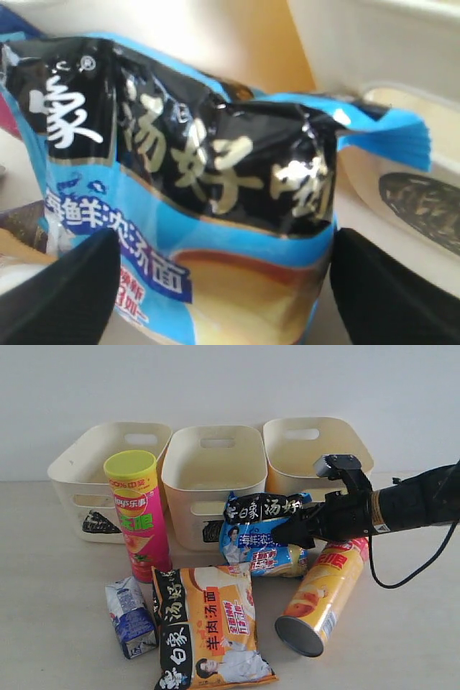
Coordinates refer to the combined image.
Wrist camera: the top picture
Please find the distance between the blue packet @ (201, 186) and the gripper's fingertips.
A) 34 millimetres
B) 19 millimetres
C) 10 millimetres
A

